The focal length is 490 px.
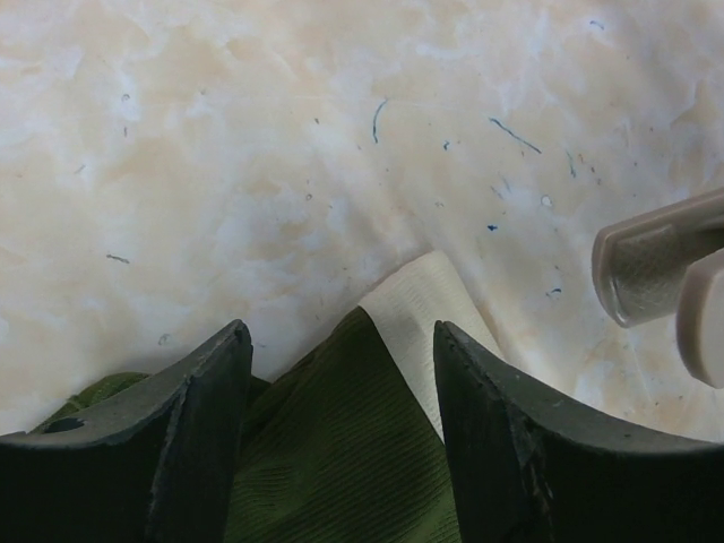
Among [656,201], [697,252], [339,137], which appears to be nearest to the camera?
[697,252]

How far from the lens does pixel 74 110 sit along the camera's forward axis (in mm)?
159

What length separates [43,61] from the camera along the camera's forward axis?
0.159m

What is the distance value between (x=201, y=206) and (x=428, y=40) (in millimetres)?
109

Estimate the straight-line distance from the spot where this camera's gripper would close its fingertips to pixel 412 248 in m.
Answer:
0.047

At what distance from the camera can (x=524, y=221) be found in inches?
7.45

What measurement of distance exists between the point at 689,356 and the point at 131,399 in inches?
3.53

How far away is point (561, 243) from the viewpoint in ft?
0.628

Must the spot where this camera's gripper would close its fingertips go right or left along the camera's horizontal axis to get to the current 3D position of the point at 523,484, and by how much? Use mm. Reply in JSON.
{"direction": "right", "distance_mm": 32}

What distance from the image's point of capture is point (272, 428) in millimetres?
150

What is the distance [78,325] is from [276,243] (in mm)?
68

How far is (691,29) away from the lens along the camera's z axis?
0.219 metres

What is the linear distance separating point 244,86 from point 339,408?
0.382 feet

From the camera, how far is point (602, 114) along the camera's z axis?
20.3cm

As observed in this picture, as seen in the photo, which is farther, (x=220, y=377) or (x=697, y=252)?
(x=220, y=377)

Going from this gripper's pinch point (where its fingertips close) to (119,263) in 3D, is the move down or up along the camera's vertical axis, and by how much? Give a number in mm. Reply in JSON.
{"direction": "up", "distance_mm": 22}

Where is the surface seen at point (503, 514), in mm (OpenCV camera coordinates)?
(25, 43, 86)

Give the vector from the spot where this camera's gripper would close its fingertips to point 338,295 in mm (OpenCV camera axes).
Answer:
(-2, -11, 21)

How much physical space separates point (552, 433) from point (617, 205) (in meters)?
0.157

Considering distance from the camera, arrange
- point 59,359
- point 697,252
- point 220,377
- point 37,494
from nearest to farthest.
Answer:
point 37,494 < point 697,252 < point 220,377 < point 59,359

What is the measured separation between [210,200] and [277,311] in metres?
0.044

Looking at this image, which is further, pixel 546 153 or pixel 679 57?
pixel 679 57

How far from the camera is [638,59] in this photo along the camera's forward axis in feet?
0.692

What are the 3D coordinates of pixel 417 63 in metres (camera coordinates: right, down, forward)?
(0.021, -0.080, 0.189)

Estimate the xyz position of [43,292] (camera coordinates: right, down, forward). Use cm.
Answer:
(-10.1, 0.7, 15.0)

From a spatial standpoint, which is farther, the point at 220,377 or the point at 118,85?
the point at 118,85

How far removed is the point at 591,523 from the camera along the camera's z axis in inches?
2.35
